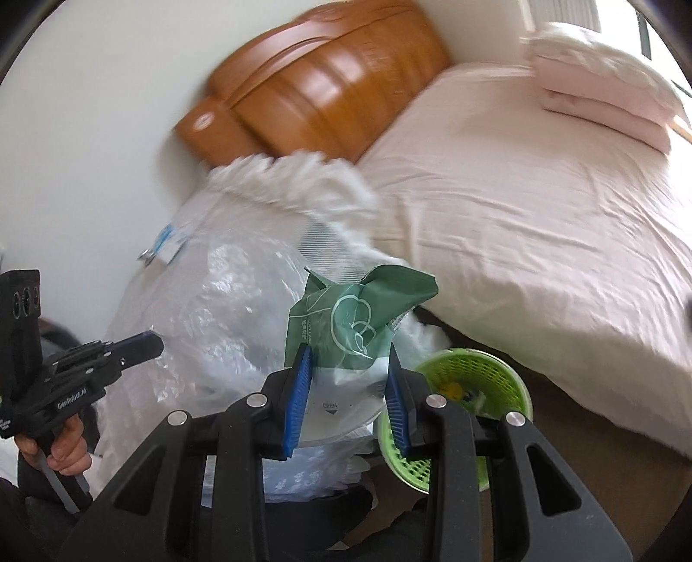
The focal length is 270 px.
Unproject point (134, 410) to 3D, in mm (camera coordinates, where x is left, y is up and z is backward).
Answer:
(365, -217, -313)

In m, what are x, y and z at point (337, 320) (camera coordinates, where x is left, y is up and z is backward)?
(0.004, -0.015, -0.114)

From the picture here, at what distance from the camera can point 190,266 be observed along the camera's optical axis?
0.417 m

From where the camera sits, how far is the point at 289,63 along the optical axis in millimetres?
620

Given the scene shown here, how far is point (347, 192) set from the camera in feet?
1.092

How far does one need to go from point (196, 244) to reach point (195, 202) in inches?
9.05

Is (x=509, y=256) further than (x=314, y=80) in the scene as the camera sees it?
No

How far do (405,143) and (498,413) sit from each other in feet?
2.886

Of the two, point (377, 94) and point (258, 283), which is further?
point (377, 94)

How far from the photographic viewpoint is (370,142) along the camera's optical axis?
0.896m

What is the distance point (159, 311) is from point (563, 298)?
0.773 m

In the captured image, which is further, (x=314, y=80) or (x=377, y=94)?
(x=377, y=94)

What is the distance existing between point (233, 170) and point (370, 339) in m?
0.560

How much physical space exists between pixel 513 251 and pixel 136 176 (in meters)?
0.990

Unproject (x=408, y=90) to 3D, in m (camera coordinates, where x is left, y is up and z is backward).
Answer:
(-0.280, 0.859, -0.929)

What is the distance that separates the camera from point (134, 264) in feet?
2.040

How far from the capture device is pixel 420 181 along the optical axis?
2.333ft

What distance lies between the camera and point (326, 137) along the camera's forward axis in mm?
758

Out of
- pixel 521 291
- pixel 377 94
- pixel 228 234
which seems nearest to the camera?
pixel 228 234

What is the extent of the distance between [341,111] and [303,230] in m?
0.676

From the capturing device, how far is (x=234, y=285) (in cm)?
32.5

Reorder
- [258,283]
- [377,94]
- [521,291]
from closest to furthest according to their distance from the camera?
[258,283]
[521,291]
[377,94]

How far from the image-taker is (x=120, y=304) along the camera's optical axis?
0.590 metres
